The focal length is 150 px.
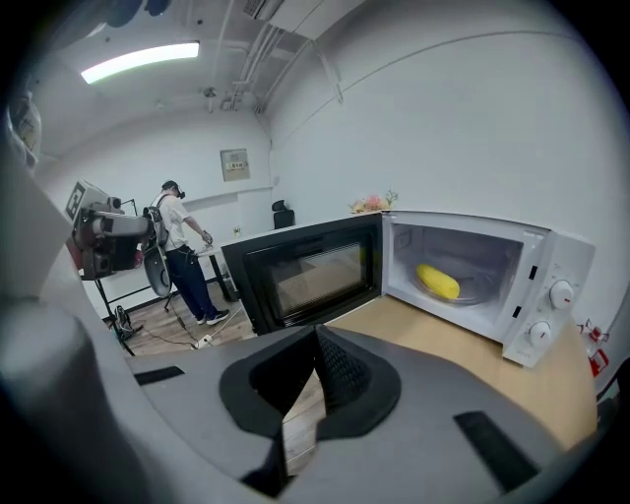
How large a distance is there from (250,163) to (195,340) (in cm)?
268.3

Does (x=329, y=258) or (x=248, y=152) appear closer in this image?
(x=329, y=258)

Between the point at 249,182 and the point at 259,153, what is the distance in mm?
584

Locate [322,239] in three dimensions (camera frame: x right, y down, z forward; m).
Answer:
(0.012, -0.024, 0.284)

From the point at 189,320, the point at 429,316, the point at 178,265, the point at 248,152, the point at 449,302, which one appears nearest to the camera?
the point at 449,302

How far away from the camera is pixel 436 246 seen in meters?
0.456

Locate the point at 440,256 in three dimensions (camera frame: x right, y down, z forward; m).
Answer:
(0.455, 0.015, 0.451)

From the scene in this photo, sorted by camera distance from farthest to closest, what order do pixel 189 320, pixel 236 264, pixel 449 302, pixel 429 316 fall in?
pixel 189 320, pixel 429 316, pixel 449 302, pixel 236 264

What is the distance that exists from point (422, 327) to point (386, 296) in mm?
136

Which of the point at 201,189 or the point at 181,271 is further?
the point at 201,189

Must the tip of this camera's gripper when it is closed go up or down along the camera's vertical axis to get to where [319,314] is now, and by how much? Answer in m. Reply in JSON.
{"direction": "down", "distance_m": 0.090}

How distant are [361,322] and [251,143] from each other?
3032mm

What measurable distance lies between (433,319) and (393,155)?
111.8 cm

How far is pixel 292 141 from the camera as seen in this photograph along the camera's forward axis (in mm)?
1792

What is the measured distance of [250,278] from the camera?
0.797ft

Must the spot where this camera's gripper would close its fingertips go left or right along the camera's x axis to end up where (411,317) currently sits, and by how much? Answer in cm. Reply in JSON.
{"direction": "right", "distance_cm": 24.3}

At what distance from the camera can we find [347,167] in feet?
4.180

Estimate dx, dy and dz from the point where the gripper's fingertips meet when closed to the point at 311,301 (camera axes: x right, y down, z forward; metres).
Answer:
(-0.003, 0.058, 0.218)

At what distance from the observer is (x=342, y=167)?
1.331 metres

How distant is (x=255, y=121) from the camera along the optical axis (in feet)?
6.750

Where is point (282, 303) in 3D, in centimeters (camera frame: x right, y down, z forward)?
(-7.0, 10.5, 29.1)

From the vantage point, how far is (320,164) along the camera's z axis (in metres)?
1.544

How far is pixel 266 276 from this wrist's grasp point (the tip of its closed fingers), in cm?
17.4

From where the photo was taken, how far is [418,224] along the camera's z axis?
0.275 m

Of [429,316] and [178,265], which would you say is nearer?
[429,316]

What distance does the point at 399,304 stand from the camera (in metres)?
0.363

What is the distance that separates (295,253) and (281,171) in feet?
7.978
